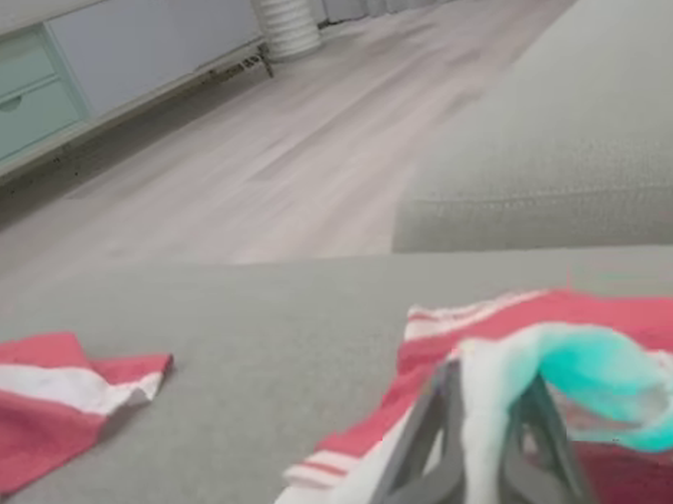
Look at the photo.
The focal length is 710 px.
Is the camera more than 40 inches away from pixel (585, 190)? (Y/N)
N
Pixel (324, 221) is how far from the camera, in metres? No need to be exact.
Depth: 1.56 metres.
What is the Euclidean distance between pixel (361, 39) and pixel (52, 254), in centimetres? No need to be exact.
About 205 centimetres apart.
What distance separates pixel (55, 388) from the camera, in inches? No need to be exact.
Approximately 14 inches.
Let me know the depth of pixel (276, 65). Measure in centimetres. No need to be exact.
That's 348 centimetres.
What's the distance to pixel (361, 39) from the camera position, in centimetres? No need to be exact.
Roughly 351 centimetres from the viewpoint.
